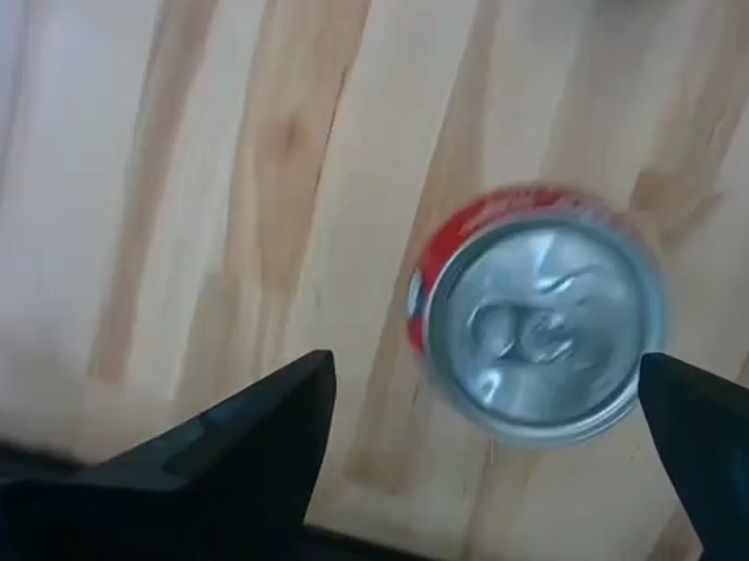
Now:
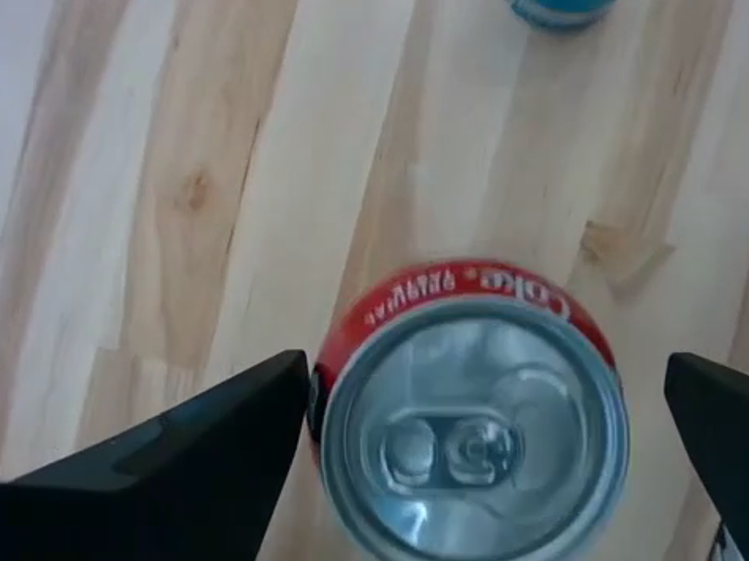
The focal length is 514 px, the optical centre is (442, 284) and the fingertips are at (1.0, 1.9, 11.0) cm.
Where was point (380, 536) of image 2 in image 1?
[467, 398]
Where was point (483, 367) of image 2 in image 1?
[552, 269]
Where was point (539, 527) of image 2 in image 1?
[587, 397]
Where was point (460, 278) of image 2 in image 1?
[540, 198]
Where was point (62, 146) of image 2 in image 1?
[175, 95]
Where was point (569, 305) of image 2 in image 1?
[628, 223]
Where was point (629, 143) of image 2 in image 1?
[684, 100]
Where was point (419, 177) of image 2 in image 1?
[487, 128]
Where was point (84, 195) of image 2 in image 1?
[194, 138]
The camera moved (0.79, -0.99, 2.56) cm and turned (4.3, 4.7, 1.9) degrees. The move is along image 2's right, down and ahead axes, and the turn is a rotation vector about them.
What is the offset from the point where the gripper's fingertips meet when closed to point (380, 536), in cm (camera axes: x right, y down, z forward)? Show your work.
Same point in image 1: (467, 398)
Lens distortion: small
Corrected for the turn = (467, 398) rotated by (-4.3, -4.7, -1.9) degrees = (429, 439)
Disparity in y = 439 - 536 = -97 px
Pixels from centre = 439 - 284 = 155 px
Depth = (focal length × move down - pixels from centre × move ahead) / disparity = (514 × (-0.99) - 155 × 2.56) / (-97) = (-508.86 - 396.8) / (-97) = -905.66 / (-97) = 9.3 cm
Right of the camera = (x - centre x) × depth / focal length = (380 - 442) × 9.3 / 514 = -1.1 cm
Down from the camera = (y - centre y) × depth / focal length = (536 - 284) × 9.3 / 514 = 4.6 cm
Offset = (right, down, depth) - fingertips = (-1.1, 4.6, 9.3) - (1.0, 1.9, 11.0) = (-2.1, 2.7, -1.7) cm
Between the fingers? no
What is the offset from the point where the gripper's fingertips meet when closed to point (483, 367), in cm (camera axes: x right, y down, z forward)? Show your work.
Same point in image 1: (552, 269)
Lens distortion: small
Corrected for the turn = (552, 269) rotated by (-4.3, -4.7, -1.9) degrees = (509, 305)
Disparity in y = 305 - 367 = -62 px
Pixels from centre = 305 - 284 = 21 px
Depth = (focal length × move down - pixels from centre × move ahead) / disparity = (514 × (-0.99) - 21 × 2.56) / (-62) = (-508.86 - 53.76) / (-62) = -562.62 / (-62) = 9.1 cm
Right of the camera = (x - centre x) × depth / focal length = (483 - 442) × 9.1 / 514 = 0.7 cm
Down from the camera = (y - centre y) × depth / focal length = (367 - 284) × 9.1 / 514 = 1.5 cm
Offset = (right, down, depth) - fingertips = (0.7, 1.5, 9.1) - (1.0, 1.9, 11.0) = (-0.3, -0.4, -1.9) cm
Between the fingers? maybe
